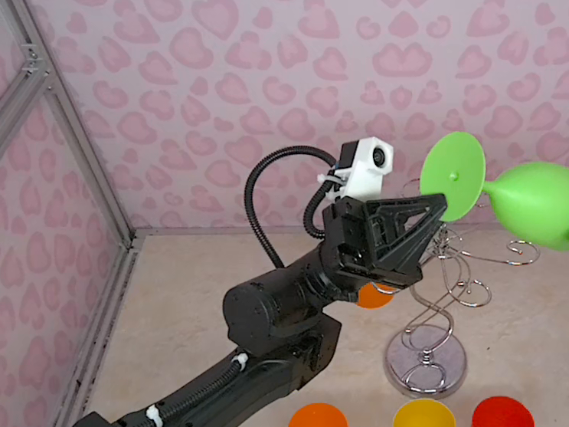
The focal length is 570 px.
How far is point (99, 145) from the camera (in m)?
1.09
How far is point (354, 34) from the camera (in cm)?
94.9
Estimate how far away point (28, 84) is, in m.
0.89
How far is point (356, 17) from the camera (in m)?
0.93
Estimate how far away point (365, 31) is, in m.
0.94
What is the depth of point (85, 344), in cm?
110.2
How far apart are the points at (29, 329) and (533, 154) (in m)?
0.96
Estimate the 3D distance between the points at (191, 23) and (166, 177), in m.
0.34
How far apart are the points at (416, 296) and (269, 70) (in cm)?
47.5
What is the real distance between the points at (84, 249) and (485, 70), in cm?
82.9
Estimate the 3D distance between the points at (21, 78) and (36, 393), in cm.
51.6
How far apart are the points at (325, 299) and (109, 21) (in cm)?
67.0
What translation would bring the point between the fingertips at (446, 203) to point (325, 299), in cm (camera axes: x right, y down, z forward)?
-11.0, 8.5, 7.8
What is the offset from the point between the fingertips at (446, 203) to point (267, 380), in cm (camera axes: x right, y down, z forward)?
-16.4, 16.2, 6.2
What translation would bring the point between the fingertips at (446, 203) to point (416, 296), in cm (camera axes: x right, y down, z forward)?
0.5, 9.1, 36.6
